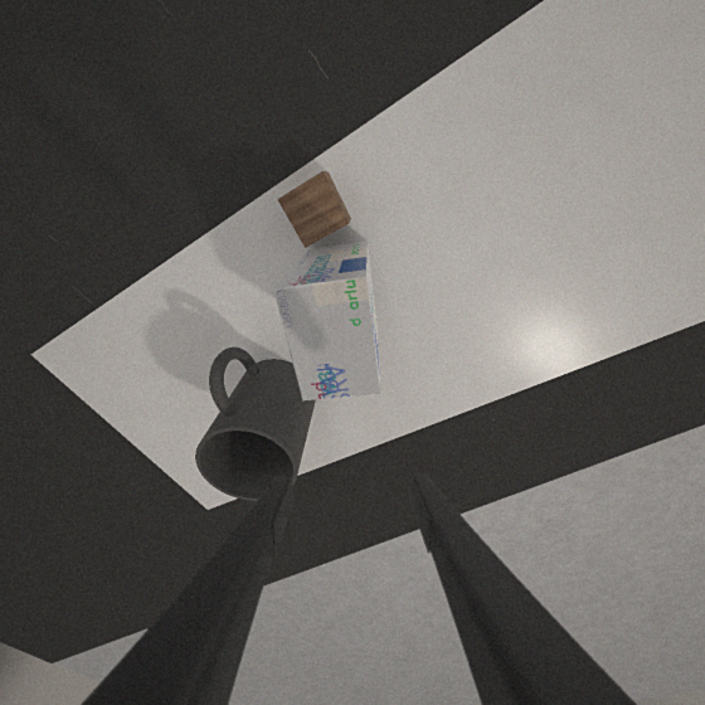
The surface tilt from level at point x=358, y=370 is 0°.
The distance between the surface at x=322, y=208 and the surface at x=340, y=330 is 3.5 in.
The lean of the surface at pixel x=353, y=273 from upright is 1°.
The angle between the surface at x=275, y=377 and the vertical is 0°.
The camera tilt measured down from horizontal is 62°.
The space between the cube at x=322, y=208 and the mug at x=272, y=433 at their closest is 3.8 in.
